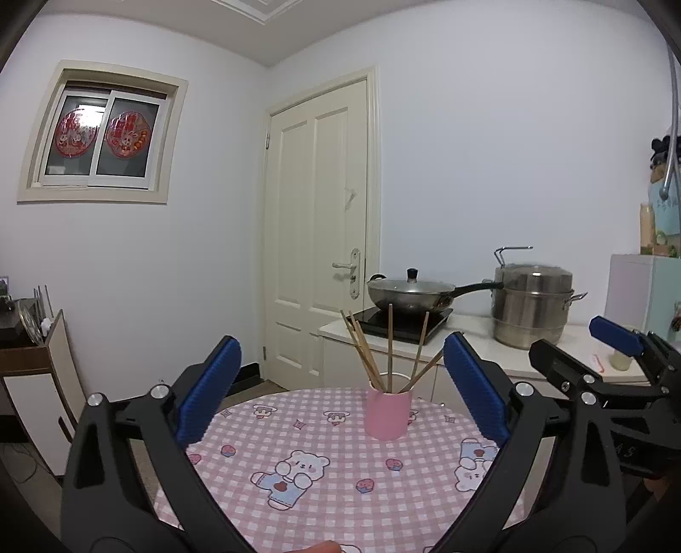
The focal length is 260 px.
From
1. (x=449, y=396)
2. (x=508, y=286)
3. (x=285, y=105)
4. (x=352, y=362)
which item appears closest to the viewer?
(x=449, y=396)

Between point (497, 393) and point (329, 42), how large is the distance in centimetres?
210.5

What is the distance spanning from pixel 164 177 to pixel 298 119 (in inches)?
37.23

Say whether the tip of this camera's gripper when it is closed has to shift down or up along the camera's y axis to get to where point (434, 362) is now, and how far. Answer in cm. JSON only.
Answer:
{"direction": "down", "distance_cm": 13.3}

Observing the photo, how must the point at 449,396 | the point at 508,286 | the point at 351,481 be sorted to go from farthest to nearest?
1. the point at 508,286
2. the point at 449,396
3. the point at 351,481

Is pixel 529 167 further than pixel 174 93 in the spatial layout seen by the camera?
No

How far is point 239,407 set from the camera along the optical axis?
470 millimetres

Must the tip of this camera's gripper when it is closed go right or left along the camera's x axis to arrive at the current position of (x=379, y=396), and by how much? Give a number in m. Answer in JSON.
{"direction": "right", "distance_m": 0.062}

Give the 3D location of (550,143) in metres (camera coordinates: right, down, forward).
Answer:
(0.863, -0.494, 0.759)

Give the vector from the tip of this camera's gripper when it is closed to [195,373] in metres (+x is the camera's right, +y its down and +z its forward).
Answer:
(-0.056, 0.007, -0.048)

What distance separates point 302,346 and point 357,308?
0.513 m

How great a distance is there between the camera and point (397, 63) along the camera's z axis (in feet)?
3.716

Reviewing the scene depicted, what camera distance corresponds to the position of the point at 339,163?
1.383 m

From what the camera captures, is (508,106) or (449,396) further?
(508,106)

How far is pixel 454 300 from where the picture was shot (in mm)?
1061

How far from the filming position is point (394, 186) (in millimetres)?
1198

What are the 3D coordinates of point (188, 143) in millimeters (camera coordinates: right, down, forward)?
(-990, -762, 1361)

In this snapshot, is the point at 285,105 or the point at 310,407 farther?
the point at 285,105

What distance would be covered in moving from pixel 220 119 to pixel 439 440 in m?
2.034

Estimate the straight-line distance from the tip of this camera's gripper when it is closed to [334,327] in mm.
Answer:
766

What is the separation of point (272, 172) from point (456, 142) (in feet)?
3.990

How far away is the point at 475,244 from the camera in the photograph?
39.15 inches

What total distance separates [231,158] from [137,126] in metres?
0.741

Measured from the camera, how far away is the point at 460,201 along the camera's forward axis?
1.021 meters

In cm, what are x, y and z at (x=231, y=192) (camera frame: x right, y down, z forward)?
(-77.0, -48.5, 166.7)

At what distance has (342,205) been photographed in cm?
137.5

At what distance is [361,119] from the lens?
1.283m
